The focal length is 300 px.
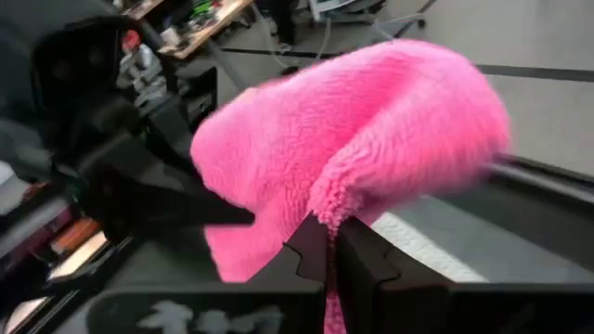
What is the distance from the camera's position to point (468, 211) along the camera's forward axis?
12.08 inches

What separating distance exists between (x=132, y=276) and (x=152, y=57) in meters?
1.583

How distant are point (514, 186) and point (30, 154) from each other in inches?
15.27

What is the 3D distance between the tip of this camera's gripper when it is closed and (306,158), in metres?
0.024

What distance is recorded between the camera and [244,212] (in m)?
0.152

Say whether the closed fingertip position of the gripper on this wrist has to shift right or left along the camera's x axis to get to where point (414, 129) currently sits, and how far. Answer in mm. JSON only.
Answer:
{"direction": "right", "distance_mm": 23}

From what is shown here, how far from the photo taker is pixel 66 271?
56.8 cm

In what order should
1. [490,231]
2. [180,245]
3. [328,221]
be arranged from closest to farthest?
[328,221] < [490,231] < [180,245]

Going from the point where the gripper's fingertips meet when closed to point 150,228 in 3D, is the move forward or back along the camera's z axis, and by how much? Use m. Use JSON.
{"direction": "forward", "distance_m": 0.062}

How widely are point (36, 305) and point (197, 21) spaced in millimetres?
1889

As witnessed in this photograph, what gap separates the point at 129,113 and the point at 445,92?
0.168m

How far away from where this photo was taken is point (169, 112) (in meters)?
0.181

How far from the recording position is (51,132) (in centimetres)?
15.6

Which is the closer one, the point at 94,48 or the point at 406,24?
the point at 94,48

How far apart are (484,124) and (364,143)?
32 millimetres

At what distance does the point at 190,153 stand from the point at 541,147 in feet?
4.532

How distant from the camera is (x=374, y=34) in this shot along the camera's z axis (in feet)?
6.561

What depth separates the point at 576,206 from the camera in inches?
10.07

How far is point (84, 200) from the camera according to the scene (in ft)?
0.492

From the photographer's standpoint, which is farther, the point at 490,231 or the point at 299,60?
the point at 299,60

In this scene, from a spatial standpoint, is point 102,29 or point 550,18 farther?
point 550,18

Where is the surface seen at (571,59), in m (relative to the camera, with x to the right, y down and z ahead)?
(1.210, -0.482, 1.319)

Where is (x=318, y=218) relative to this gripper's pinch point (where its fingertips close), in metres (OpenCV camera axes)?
(-0.004, -0.003, -0.016)

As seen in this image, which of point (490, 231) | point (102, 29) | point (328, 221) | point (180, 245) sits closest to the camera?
point (328, 221)

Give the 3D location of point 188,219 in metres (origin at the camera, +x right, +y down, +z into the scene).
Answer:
(-0.060, 0.028, 0.163)

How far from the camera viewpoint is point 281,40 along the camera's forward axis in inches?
112.80

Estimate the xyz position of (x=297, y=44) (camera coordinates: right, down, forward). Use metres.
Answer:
(-0.007, -1.127, 2.732)
